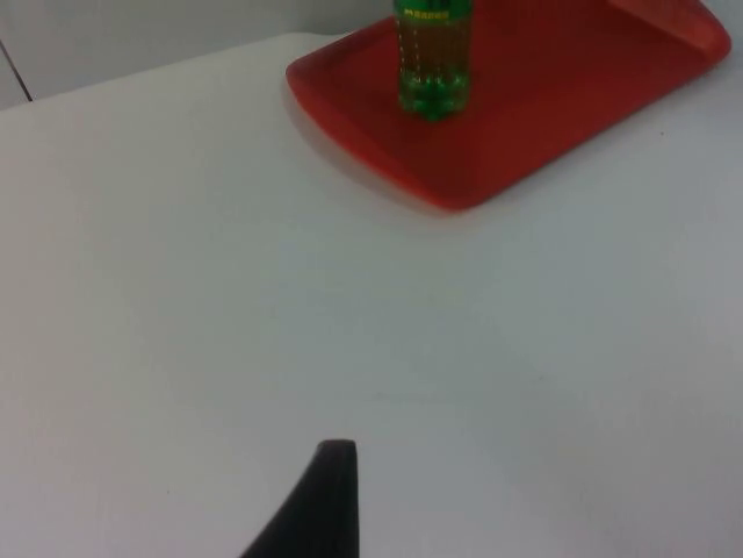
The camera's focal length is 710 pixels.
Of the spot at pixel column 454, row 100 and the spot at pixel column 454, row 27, the spot at pixel column 454, row 27 is higher.
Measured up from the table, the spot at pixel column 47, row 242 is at 0 cm.
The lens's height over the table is 39 cm.
